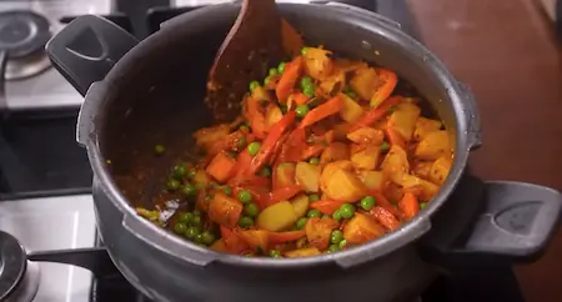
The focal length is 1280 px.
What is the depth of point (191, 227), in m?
0.826
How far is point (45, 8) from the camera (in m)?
0.976
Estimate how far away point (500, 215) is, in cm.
72.8
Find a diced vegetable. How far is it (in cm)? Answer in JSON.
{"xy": [341, 184], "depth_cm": 82.0}
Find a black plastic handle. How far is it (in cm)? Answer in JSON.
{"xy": [88, 50], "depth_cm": 82.4}
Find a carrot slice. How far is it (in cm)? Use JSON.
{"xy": [271, 142], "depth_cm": 85.8}
